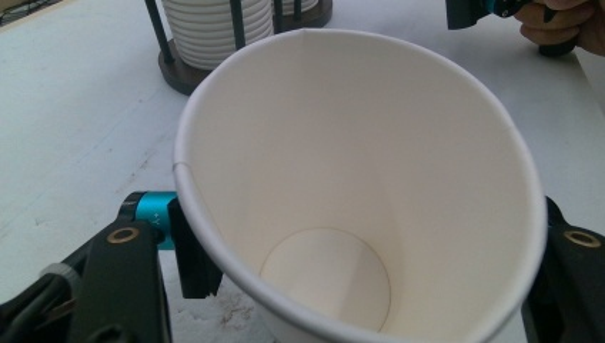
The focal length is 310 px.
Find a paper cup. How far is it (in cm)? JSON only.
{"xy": [357, 193], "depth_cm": 10.4}
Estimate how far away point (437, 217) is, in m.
0.08
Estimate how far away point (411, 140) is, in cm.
8.9
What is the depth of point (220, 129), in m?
0.08
